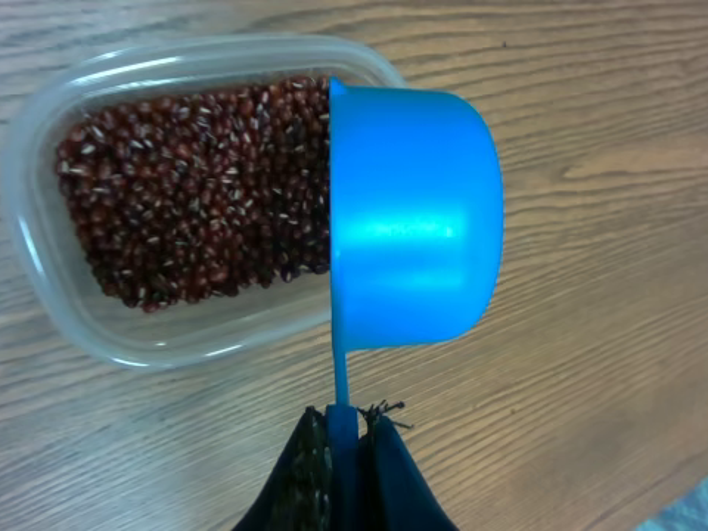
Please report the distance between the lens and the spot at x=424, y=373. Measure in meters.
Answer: about 0.345 m
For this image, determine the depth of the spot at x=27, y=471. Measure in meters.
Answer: about 0.245 m
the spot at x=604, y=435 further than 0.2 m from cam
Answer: yes
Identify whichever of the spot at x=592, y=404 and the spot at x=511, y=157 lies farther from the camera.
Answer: the spot at x=592, y=404
